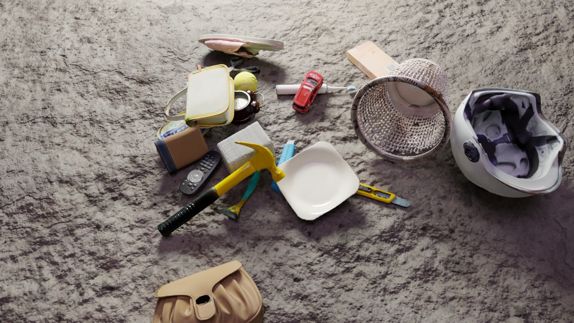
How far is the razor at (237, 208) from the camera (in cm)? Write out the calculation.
Opposite edges: (260, 172), (223, 214)
Actual size parallel to the image plane ~ 12.9 cm
Size in the image = sqrt((260 - 223)**2 + (214 - 172)**2) = 56 px
Focal length ~ 410 px
Depth = focal length * actual size / size in the image = 410 * 12.9 / 56 = 94.4 cm
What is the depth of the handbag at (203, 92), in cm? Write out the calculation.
Opposite edges: (164, 108), (233, 108)
Actual size parallel to the image plane ~ 17.9 cm
Size in the image = 233 - 164 = 69 px
Depth = focal length * actual size / size in the image = 410 * 17.9 / 69 = 106.4 cm
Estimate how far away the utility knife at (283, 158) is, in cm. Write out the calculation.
Opposite edges: (291, 139), (275, 191)
Actual size parallel to the image plane ~ 13.1 cm
Size in the image = sqrt((291 - 275)**2 + (191 - 139)**2) = 54 px
Depth = focal length * actual size / size in the image = 410 * 13.1 / 54 = 99.5 cm
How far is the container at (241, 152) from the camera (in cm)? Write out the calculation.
Opposite edges: (222, 158), (269, 136)
Actual size parallel to the image plane ~ 12.4 cm
Size in the image = sqrt((269 - 222)**2 + (158 - 136)**2) = 52 px
Depth = focal length * actual size / size in the image = 410 * 12.4 / 52 = 97.8 cm
